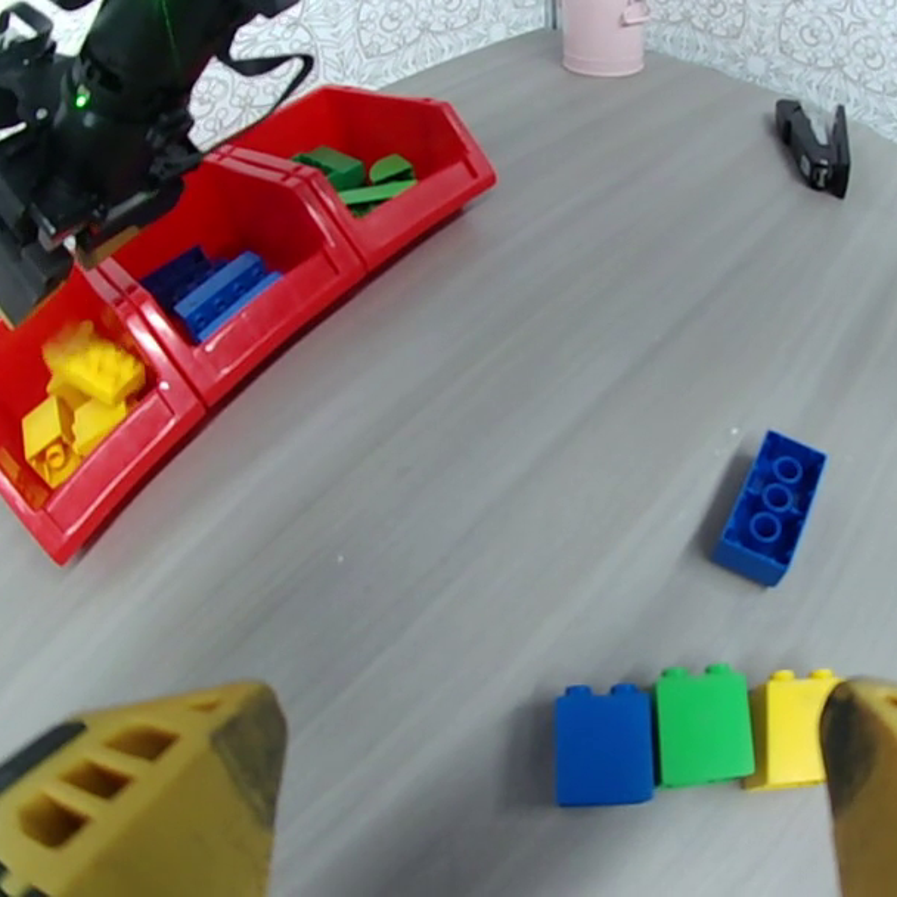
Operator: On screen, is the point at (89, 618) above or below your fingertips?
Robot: above
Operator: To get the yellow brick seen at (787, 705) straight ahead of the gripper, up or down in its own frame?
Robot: down
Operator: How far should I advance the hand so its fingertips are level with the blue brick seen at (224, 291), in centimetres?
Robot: about 27.6 centimetres
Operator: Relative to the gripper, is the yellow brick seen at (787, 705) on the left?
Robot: no
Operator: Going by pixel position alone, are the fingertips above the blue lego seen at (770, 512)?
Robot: no
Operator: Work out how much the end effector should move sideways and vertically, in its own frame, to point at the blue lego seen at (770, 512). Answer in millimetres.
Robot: 97 millimetres right and 60 millimetres down
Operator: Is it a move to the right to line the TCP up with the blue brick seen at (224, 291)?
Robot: no
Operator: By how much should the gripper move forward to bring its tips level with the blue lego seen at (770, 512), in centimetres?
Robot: about 14.6 centimetres
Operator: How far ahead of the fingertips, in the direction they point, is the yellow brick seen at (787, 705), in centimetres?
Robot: about 6.3 centimetres
